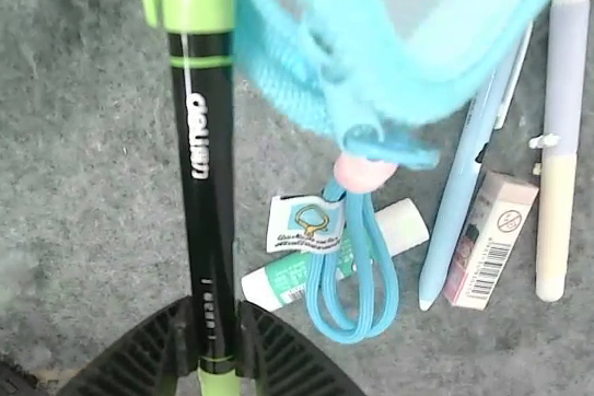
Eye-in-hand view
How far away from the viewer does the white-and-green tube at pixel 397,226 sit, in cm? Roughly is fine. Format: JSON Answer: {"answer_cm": 20}
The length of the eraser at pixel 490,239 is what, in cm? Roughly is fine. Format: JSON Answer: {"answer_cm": 6}
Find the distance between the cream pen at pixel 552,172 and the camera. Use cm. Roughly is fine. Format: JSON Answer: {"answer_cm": 20}
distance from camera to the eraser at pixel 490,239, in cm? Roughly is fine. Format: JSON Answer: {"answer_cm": 21}
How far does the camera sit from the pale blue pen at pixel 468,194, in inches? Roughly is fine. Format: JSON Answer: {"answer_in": 8}
